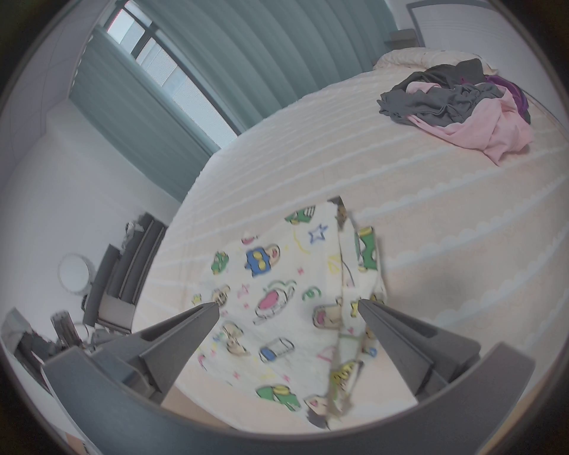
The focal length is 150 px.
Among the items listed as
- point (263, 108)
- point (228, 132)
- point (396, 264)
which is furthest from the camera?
point (228, 132)

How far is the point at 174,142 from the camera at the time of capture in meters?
1.394

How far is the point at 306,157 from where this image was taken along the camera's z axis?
36.4 centimetres

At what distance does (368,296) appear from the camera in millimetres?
127

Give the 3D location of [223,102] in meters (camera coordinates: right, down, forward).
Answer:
(-0.593, -1.217, 1.177)

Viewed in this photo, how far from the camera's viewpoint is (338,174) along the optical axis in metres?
0.271

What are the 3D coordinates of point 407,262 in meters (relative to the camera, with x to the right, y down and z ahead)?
(0.139, 0.039, 0.141)

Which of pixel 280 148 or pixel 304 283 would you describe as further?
pixel 280 148

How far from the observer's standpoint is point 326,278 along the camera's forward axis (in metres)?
0.156

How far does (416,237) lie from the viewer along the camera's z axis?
0.148 m

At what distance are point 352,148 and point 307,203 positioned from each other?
169mm

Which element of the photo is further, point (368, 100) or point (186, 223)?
point (186, 223)

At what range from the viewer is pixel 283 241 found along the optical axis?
19.8 cm

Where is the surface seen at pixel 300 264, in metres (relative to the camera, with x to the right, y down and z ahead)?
(0.019, 0.043, 0.177)

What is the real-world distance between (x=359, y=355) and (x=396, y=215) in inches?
6.67

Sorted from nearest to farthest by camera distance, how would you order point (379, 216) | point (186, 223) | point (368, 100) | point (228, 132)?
1. point (379, 216)
2. point (368, 100)
3. point (186, 223)
4. point (228, 132)

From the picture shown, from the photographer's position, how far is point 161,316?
338 millimetres

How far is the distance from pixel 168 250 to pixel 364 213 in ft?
2.407

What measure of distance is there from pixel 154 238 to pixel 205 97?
185.6cm

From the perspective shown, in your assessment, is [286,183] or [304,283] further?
[286,183]

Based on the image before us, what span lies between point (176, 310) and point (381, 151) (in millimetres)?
583

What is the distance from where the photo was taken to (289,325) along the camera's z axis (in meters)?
0.148

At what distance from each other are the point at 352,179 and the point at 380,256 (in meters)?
0.145
